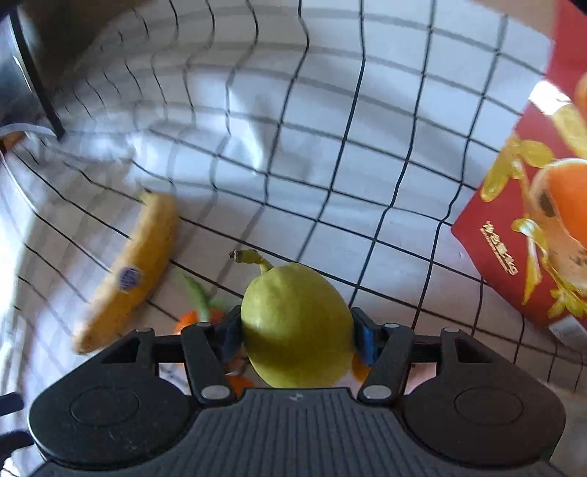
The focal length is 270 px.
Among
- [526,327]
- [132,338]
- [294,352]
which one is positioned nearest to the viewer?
[132,338]

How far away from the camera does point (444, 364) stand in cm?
6.1

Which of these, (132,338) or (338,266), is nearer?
(132,338)

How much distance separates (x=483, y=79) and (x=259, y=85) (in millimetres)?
162

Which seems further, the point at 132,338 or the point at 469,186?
the point at 469,186

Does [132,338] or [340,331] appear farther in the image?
[340,331]

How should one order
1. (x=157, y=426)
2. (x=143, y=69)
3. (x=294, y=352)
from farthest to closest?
1. (x=143, y=69)
2. (x=294, y=352)
3. (x=157, y=426)

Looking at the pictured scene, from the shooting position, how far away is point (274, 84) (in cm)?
17.5

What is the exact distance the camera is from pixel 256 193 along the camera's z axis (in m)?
0.215

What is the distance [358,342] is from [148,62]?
29.3cm

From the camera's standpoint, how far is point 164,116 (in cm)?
22.8

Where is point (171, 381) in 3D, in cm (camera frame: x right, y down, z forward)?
(-8.9, 9.5, 16.2)

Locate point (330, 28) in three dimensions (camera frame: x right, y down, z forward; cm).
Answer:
(2.4, -15.9, 15.2)

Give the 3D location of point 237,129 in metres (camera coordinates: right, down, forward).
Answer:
(-0.046, -0.089, 0.192)

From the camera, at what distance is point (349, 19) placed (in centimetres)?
13.9

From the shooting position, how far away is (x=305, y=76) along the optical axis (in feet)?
0.578

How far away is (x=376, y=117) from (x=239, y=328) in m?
0.163

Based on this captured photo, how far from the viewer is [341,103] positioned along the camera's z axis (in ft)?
0.571

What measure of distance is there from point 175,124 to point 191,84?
47 millimetres

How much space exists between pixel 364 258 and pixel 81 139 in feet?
1.442

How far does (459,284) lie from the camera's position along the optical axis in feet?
0.583

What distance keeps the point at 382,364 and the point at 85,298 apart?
0.268 m

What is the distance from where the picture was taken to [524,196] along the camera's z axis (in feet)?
0.372
